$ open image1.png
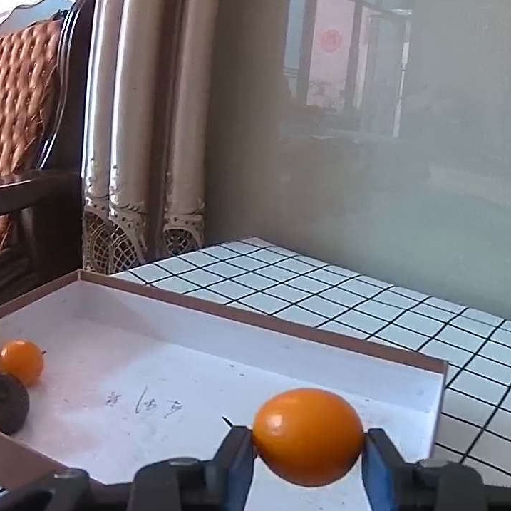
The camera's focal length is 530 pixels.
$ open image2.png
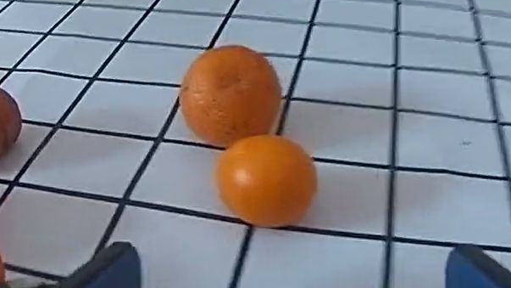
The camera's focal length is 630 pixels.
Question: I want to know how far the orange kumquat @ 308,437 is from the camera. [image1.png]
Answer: 135 mm.

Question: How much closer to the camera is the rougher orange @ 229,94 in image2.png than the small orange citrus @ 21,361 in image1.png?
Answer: 109 mm.

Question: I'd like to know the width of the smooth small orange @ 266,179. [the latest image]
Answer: 35 mm.

